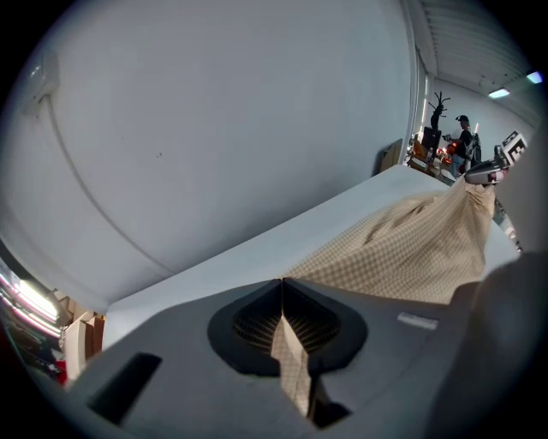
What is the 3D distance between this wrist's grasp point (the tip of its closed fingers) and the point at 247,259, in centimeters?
13.9

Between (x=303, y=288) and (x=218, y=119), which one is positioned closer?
(x=303, y=288)

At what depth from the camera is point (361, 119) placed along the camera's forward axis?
1.160ft

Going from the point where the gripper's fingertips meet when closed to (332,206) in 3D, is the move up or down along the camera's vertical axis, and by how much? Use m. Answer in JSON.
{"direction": "up", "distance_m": 0.083}

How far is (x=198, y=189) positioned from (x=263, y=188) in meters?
0.143

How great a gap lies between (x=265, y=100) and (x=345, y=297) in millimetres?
310

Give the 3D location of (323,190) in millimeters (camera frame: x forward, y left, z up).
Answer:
(421, -158, 95)

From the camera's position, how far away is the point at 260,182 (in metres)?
0.289

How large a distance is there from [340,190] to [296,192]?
23.2cm

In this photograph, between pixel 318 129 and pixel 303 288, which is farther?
pixel 318 129

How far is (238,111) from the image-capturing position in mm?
187

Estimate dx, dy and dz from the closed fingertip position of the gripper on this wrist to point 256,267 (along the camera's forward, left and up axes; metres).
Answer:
(0.105, 0.043, -0.032)

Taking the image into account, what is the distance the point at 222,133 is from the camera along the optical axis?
0.641 ft

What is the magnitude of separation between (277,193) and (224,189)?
0.134 meters

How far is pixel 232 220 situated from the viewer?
30.1 cm

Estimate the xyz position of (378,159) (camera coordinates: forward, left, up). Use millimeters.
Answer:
(583, -576, 333)

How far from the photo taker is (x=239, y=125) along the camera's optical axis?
20.2 cm

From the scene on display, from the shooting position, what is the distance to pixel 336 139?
0.338m

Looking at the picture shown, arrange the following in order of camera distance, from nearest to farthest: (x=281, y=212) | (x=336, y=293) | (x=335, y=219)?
(x=336, y=293) < (x=335, y=219) < (x=281, y=212)

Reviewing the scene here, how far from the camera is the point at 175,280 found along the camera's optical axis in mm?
219

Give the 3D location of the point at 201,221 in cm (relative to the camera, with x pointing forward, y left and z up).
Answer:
(26.0, 16.4, -0.6)

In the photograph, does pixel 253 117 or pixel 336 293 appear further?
pixel 253 117

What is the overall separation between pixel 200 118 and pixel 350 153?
477mm

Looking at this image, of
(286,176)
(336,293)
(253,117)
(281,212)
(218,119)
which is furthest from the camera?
(281,212)

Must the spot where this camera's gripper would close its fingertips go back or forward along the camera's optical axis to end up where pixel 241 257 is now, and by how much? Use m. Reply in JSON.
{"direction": "forward", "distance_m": 0.127}

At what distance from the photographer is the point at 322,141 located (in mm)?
315

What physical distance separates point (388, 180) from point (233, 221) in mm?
464
